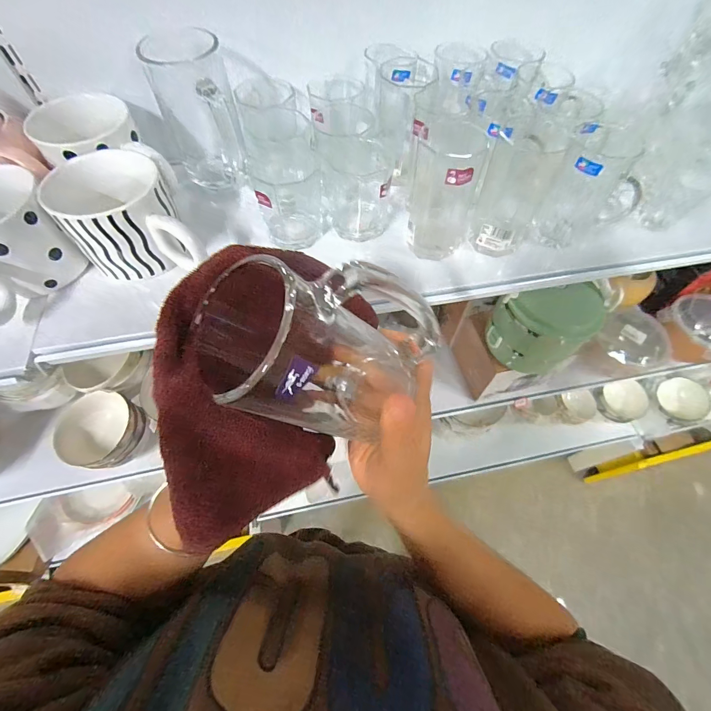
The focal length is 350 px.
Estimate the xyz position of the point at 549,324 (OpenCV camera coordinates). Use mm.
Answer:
(297, -47, 541)

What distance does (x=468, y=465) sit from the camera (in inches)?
43.10

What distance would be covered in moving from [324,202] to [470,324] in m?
0.385

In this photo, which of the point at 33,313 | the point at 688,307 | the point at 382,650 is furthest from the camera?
the point at 688,307

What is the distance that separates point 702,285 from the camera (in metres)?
0.700

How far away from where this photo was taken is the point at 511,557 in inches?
48.38

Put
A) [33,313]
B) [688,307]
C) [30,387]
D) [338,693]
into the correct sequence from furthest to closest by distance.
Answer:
1. [688,307]
2. [30,387]
3. [33,313]
4. [338,693]

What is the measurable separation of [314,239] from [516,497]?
1.287m

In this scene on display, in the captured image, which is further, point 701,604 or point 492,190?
point 701,604

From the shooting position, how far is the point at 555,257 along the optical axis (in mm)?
386

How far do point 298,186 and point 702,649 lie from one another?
1.736 meters

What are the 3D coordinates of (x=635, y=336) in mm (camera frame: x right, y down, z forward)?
(529, -37, 667)

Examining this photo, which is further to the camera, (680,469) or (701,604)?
(680,469)

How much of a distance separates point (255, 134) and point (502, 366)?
0.515 meters

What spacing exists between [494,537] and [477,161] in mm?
1278

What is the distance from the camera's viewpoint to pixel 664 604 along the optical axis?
3.704 feet

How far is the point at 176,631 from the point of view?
21.2cm

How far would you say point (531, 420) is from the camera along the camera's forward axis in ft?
3.284

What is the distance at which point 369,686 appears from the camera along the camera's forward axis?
19.3 cm

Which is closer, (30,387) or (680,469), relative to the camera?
(30,387)

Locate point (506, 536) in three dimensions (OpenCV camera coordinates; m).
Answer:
(0.538, 0.644, 1.257)

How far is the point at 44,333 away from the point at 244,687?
35.7cm

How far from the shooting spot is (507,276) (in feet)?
1.245
